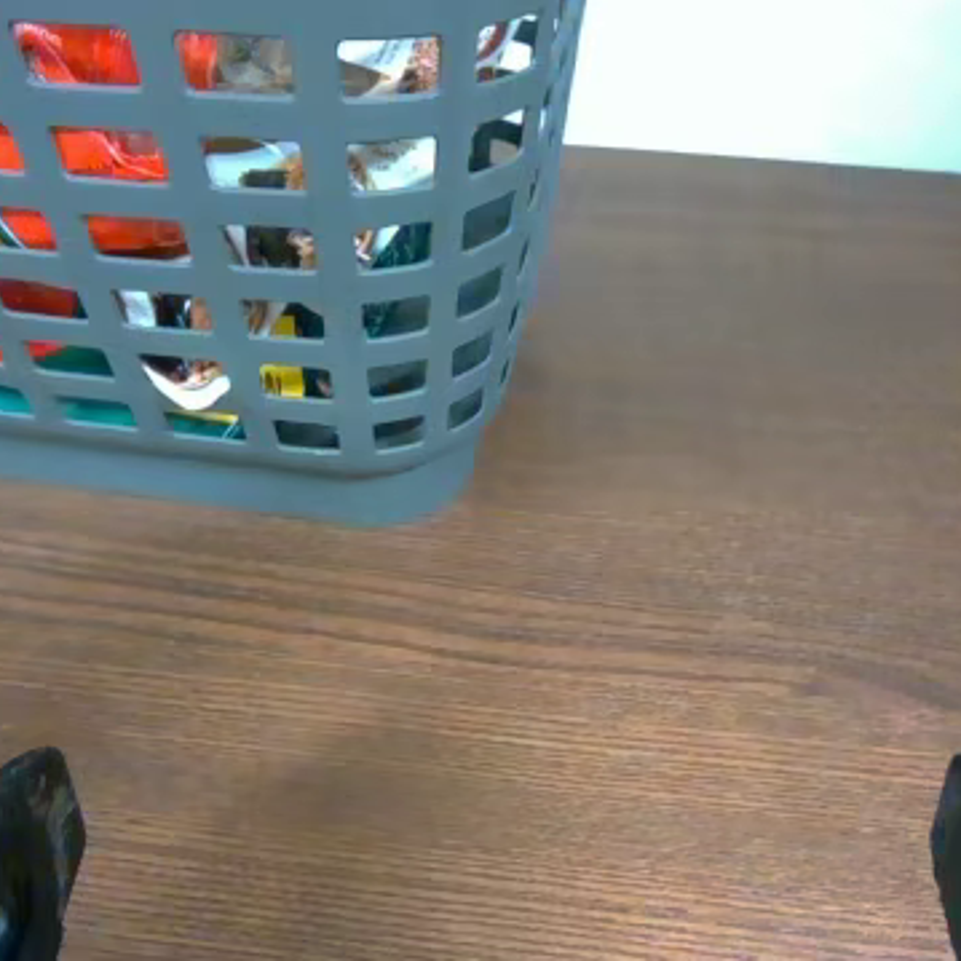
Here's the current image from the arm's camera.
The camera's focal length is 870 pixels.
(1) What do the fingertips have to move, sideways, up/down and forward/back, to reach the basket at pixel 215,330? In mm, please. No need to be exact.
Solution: left by 83 millimeters / up by 8 millimeters / forward by 166 millimeters
